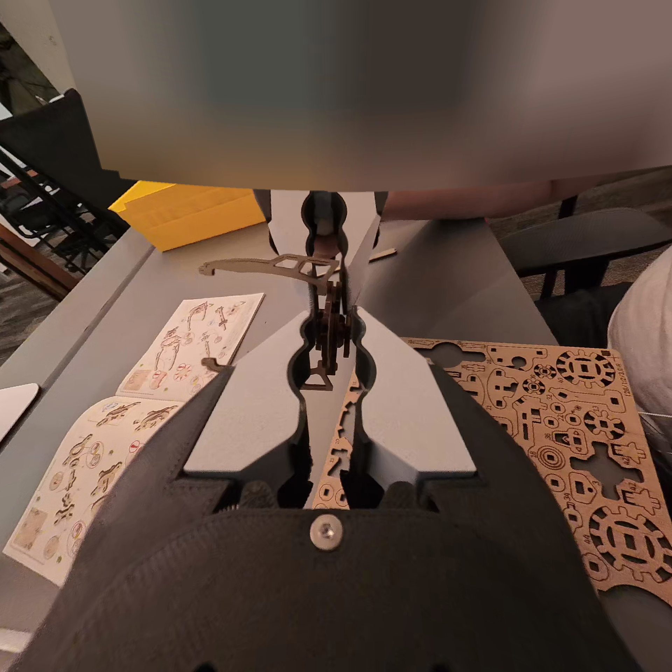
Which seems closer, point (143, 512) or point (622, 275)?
point (143, 512)

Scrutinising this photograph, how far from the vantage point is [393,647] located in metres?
0.038

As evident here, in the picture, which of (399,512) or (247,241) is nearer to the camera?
(399,512)

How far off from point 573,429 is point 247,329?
0.300m

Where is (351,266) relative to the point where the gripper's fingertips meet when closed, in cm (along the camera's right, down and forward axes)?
(0.9, -2.4, 0.4)

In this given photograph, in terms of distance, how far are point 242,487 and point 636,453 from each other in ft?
0.687

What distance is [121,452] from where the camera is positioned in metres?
0.250

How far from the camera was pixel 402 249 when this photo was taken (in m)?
0.334

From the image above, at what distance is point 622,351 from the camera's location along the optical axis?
0.268m

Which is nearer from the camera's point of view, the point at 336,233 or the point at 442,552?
the point at 442,552

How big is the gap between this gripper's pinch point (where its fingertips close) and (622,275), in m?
1.351

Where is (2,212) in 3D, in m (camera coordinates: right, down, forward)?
(-2.555, -0.944, 2.163)

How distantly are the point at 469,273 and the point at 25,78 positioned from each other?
8.184 meters

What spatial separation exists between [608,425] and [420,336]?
0.427ft

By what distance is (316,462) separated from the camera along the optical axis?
0.208 m

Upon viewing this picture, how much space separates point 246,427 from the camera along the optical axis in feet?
0.243

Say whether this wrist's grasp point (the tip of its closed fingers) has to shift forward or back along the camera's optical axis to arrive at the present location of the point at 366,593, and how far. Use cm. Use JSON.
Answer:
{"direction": "back", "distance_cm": 11.0}

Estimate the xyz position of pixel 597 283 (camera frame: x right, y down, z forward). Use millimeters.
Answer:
(415, -84, 447)

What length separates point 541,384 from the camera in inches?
7.54

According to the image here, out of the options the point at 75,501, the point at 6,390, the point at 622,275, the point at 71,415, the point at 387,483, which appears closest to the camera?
the point at 387,483

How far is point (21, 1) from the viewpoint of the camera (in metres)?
4.097

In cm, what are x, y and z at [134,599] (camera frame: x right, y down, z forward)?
(-3.1, 4.0, 4.3)

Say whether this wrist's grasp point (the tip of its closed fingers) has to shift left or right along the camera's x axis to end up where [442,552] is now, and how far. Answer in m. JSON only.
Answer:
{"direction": "right", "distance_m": 0.019}

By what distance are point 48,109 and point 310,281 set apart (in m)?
1.213

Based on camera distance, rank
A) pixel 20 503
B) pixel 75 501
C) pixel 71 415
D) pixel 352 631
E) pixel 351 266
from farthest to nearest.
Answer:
pixel 71 415
pixel 20 503
pixel 75 501
pixel 351 266
pixel 352 631

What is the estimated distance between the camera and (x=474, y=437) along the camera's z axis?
7.1cm

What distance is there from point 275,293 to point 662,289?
0.379 m
